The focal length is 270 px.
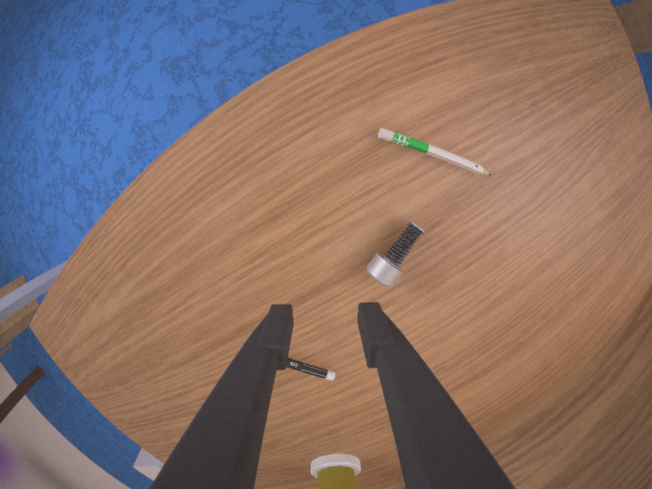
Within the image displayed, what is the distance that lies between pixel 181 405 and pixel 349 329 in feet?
0.959

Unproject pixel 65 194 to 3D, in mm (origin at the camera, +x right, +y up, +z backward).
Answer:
(-1285, 249, -855)

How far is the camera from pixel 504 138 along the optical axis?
22.4 centimetres

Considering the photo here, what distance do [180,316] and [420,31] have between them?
1.298 ft

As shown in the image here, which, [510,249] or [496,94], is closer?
[496,94]

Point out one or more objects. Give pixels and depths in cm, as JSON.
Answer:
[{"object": "pencil", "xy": [431, 151], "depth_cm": 21.9}, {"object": "bolt", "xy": [393, 257], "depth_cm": 23.4}, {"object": "marker", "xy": [310, 369], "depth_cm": 28.2}]

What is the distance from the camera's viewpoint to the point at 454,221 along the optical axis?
24.9cm

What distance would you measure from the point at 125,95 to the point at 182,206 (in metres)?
1.047

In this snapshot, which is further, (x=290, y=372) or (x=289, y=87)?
(x=290, y=372)

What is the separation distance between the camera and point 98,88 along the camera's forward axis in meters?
0.732

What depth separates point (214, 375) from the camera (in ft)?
0.964

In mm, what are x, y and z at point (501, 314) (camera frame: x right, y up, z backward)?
(229, -91, -288)

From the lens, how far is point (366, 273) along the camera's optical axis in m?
0.260

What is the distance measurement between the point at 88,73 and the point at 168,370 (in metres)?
1.372

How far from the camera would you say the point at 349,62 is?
0.660ft

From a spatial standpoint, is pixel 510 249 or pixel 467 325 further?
pixel 467 325

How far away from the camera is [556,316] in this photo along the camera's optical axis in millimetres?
301

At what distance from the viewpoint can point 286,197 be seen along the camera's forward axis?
235 mm
